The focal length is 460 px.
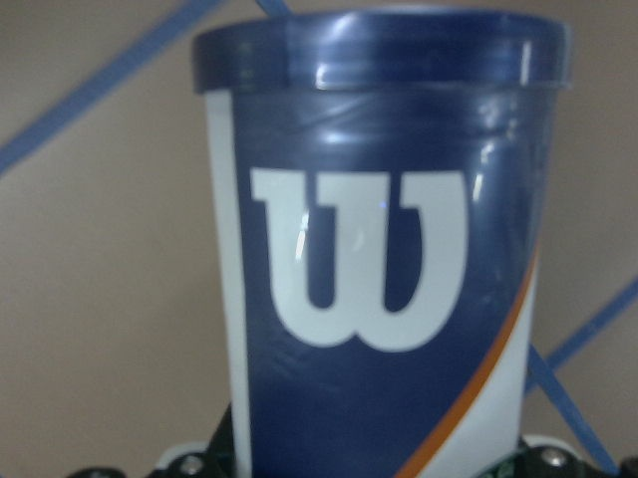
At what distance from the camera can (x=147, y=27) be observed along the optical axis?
0.663 feet

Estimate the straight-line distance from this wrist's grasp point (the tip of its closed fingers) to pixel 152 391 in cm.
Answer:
11.3

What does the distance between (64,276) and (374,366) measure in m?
0.176

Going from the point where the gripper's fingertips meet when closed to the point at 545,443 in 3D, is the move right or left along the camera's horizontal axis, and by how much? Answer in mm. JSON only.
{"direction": "right", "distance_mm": 43}

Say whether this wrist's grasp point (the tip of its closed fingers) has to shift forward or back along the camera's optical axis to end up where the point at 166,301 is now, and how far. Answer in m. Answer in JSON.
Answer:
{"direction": "forward", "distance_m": 0.058}

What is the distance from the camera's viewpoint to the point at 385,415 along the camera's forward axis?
9.0 cm

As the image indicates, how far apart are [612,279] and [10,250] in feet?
0.997

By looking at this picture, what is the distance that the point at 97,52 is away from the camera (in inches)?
7.88

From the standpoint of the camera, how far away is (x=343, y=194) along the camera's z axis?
81 millimetres

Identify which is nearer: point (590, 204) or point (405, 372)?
point (405, 372)

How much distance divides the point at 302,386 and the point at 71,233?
0.534 ft

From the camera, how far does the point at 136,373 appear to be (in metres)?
0.220

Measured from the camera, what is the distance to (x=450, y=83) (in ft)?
0.253

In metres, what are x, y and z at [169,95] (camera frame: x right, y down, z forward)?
(-0.067, -0.065, 0.207)

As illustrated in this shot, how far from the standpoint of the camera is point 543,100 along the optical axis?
113 millimetres

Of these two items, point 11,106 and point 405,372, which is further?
point 11,106

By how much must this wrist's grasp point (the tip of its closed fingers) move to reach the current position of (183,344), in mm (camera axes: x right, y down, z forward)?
(-78, -8, 62)

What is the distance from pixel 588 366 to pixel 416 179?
238 mm

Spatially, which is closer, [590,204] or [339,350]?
[339,350]

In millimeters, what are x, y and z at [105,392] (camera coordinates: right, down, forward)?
(-102, 72, 219)

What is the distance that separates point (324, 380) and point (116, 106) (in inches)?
6.71

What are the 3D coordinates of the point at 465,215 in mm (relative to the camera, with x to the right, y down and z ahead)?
(27, -5, 86)

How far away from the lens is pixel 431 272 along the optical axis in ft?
0.282

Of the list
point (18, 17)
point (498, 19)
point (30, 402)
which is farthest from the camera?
point (30, 402)

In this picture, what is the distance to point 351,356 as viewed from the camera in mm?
87

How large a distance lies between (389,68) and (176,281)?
0.169m

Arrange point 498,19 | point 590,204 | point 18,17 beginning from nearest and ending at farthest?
point 498,19, point 18,17, point 590,204
